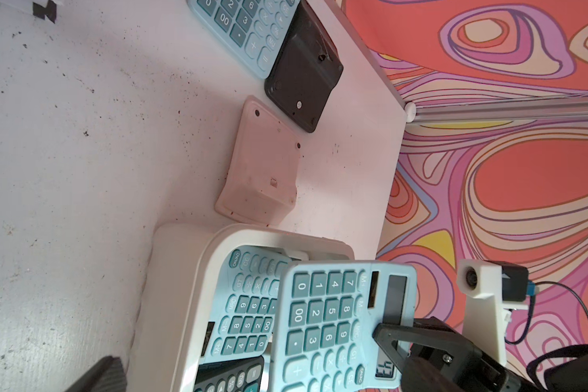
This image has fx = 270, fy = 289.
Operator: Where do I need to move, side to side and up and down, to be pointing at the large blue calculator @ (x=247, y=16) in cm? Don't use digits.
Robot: three centimetres left; fifteen centimetres up
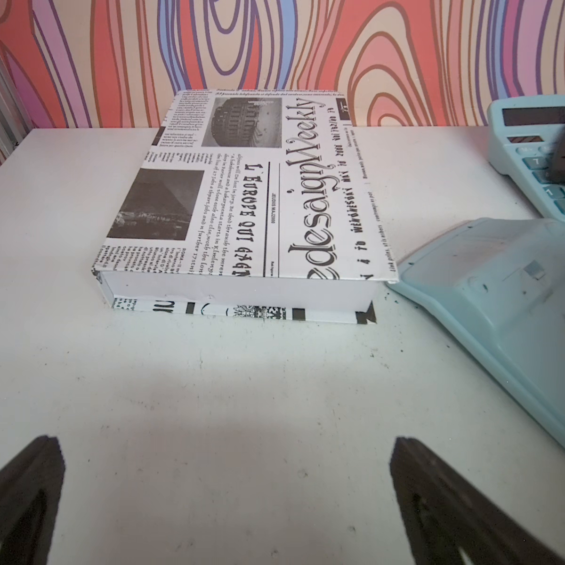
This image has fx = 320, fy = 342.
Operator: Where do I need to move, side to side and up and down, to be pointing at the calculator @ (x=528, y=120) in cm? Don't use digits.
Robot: twenty-nine centimetres right; eight centimetres up
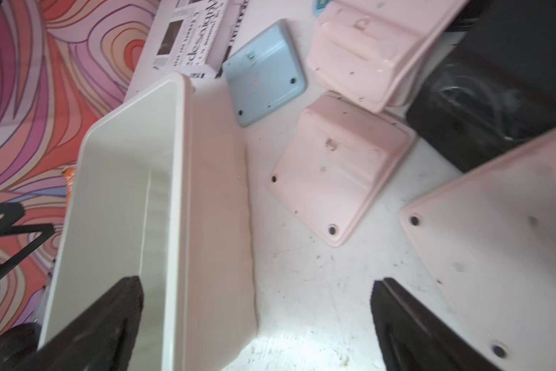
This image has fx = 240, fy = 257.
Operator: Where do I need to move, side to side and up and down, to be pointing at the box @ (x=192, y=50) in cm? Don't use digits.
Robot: thirteen centimetres left; five centimetres up
